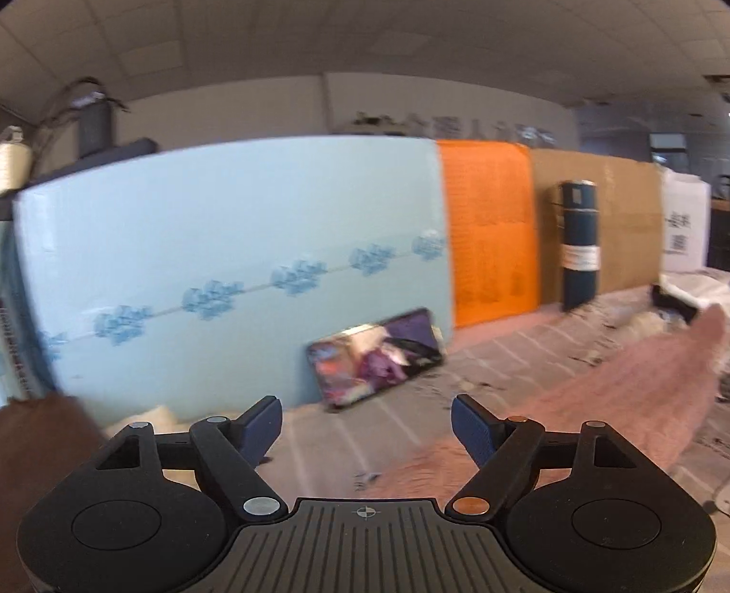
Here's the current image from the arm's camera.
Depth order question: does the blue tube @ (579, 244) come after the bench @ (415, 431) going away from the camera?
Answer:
yes
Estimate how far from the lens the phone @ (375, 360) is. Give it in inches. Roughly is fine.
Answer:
The depth is 15 in.
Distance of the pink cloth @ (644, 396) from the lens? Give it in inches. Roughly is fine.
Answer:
The depth is 9 in.
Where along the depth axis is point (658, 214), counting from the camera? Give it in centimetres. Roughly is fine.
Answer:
Maybe 57 cm.
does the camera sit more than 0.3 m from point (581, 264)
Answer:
yes
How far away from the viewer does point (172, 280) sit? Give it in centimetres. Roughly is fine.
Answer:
Depth: 27 cm.
